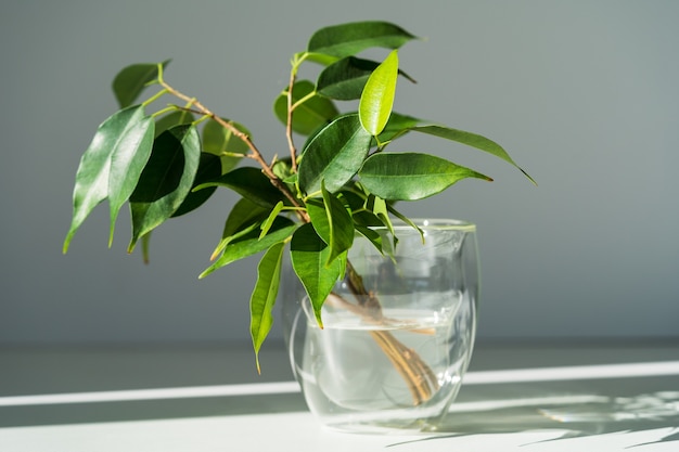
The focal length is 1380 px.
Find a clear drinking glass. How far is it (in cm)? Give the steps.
Pixel: (388, 331)
Edges: (321, 420), (469, 224)
Apparent span = sqrt((469 - 321)**2 + (420 - 224)**2) = 246 px
Actual span ~ 10.9 cm
Distance from the camera = focal length * actual span / apparent span = 1380 * 10.9 / 246 = 61.1 cm
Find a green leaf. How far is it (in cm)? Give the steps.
Pixel: (446, 133)
Edges: (387, 121), (534, 180)
Apparent span = sqrt((534 - 387)**2 + (180 - 121)**2) = 158 px
Actual span ~ 6.5 cm
Distance from the camera = focal length * actual span / apparent span = 1380 * 6.5 / 158 = 56.8 cm
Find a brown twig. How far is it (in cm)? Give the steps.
Pixel: (246, 141)
Edges: (162, 80), (309, 220)
Apparent span = sqrt((309 - 162)**2 + (220 - 80)**2) = 203 px
Actual span ~ 8.7 cm
Distance from the camera = focal length * actual span / apparent span = 1380 * 8.7 / 203 = 59.1 cm
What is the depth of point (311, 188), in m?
0.562
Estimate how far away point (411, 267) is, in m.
0.606
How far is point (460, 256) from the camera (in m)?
0.624
